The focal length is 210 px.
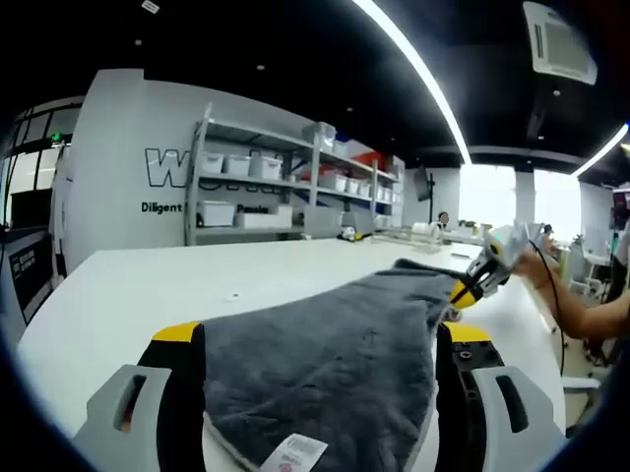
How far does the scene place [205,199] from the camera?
2303 mm

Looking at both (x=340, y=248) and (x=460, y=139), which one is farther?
(x=460, y=139)

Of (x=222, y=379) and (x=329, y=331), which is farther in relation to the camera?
(x=329, y=331)

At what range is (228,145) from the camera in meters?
2.406

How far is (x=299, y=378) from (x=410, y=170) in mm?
6478

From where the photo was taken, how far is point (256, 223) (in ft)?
7.862

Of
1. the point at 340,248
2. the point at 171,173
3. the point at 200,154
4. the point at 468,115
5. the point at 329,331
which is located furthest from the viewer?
the point at 468,115

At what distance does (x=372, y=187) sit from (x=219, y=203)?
8.726ft

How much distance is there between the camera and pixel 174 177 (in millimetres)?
1977

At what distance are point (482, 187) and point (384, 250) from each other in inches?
216.80

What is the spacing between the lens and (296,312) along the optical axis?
0.349 metres

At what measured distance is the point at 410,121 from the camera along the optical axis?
325.4cm

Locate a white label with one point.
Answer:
[294,455]

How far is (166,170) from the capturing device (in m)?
1.888

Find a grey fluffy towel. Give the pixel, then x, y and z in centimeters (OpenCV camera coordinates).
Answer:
(374, 316), at (9.7, 14.2, 33.9)

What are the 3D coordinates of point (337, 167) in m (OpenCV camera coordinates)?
(0.340, -1.296, 3.857)

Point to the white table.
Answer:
(139, 285)

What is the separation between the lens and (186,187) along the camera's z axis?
210.6cm

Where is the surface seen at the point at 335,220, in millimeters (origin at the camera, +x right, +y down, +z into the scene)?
(203, -188, 2692)

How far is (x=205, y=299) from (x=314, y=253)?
586 mm
